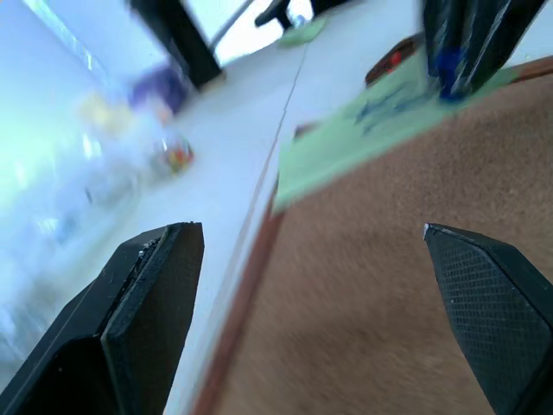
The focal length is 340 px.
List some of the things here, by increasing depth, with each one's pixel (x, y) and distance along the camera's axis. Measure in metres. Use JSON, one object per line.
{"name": "clear plastic bag", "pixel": [54, 223], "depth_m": 0.375}
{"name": "green sticky note", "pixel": [305, 34], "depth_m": 0.577}
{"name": "purple object", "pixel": [165, 83], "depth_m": 0.634}

